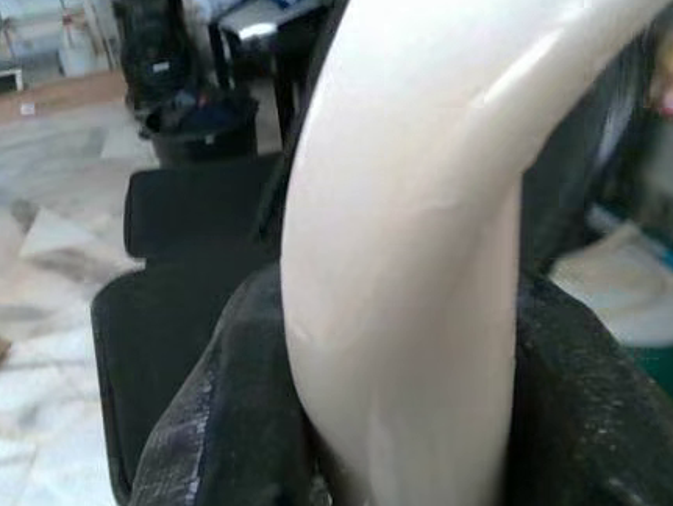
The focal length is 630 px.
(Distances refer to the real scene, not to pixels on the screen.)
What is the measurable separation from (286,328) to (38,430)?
113.3cm

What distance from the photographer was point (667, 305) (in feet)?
2.884

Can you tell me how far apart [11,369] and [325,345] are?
1307mm

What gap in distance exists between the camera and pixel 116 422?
22.63 inches

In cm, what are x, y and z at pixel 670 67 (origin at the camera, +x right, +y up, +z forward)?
(46.5, 25.7, 93.8)

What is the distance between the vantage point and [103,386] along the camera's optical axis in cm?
62.3

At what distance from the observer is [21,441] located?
3.332ft

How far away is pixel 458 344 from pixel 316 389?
1.4cm

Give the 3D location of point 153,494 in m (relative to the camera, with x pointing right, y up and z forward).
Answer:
(-0.016, -0.021, 0.054)

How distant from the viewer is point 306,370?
61 millimetres

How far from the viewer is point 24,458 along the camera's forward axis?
3.230 feet

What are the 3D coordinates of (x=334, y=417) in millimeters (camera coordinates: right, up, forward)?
(0, -16, 61)

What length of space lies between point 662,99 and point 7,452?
1140mm

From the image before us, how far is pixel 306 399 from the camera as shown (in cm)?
6.3

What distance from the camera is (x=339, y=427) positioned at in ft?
0.203

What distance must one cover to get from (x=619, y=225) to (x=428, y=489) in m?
1.035

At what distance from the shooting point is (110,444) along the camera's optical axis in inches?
21.85

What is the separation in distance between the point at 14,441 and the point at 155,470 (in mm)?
1134
